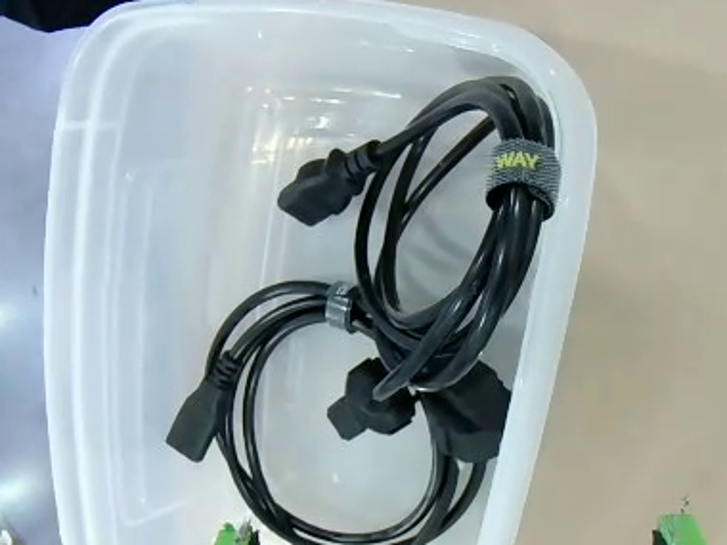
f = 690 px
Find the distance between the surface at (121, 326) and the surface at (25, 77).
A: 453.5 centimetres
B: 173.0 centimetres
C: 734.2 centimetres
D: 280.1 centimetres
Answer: B
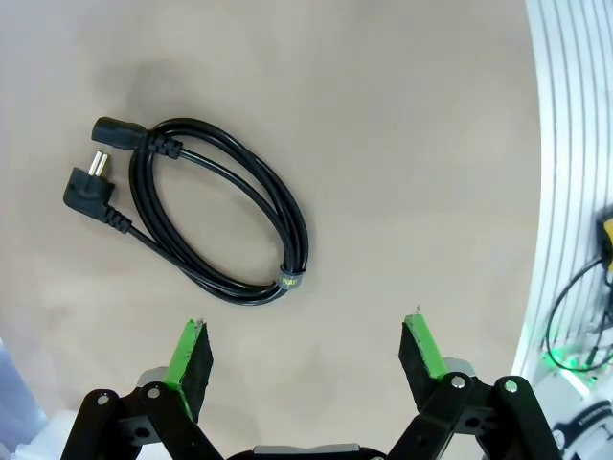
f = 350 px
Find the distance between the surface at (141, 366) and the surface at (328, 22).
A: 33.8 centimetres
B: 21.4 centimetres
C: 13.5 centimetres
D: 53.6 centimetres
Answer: A
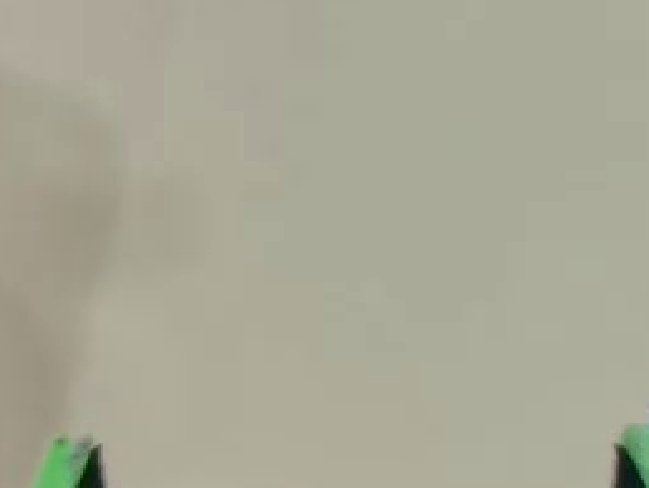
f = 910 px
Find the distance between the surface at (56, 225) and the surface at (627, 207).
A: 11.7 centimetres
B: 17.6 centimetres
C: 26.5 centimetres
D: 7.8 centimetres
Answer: C
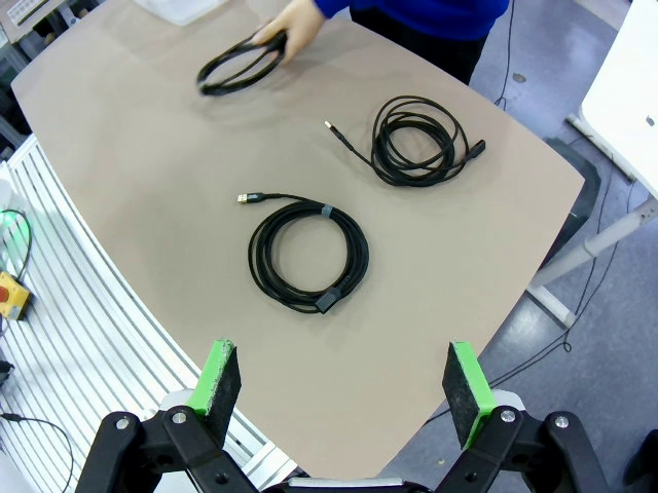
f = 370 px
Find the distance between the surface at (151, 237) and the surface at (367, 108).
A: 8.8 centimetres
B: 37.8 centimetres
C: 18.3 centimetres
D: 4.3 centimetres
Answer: B
